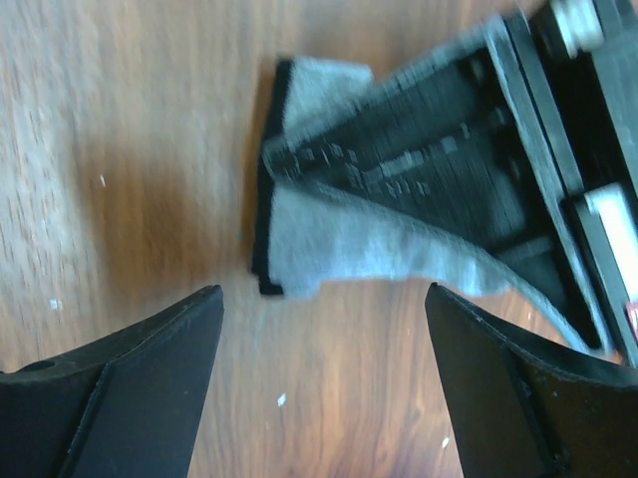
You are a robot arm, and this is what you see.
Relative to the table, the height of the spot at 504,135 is 73mm.
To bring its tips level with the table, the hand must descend 32mm.
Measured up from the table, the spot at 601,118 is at 94mm.
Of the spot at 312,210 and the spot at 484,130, the spot at 312,210 is lower.
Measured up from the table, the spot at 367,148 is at 44mm.
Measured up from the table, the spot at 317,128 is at 32mm.
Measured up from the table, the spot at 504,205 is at 74mm.
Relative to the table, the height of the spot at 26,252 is 0mm.
